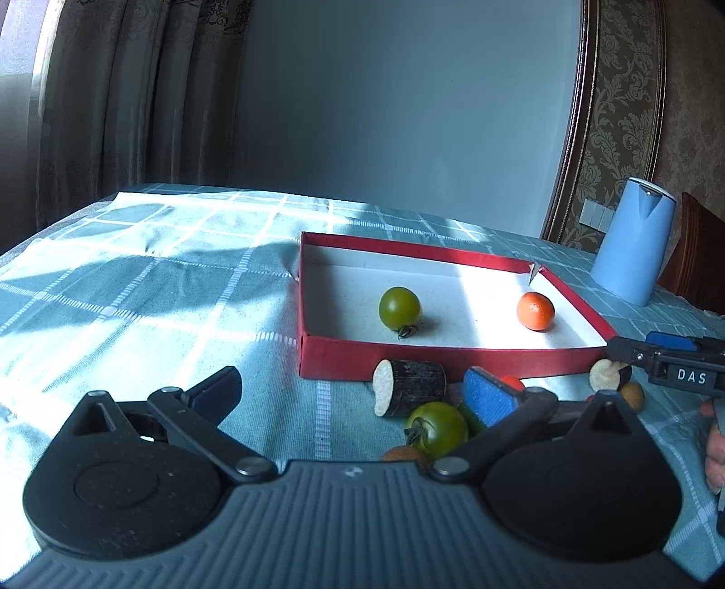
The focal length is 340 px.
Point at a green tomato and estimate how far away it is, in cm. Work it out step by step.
Pixel: (400, 308)
Endpoints: (382, 296), (417, 323)
Span in pixels = √((417 − 382)² + (323 − 296)²) = 44 px
Real span ≈ 3.5 cm
Depth = focal length × real span / span in pixels = 340 × 3.5 / 44 = 27.0 cm
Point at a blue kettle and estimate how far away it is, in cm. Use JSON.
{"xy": [635, 243], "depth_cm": 46.5}
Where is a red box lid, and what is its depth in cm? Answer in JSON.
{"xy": [408, 356], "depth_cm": 20.6}
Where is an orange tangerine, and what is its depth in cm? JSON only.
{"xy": [536, 311], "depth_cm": 30.7}
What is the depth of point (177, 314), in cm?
23.9
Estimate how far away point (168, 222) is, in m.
0.408
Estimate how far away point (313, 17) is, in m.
0.954
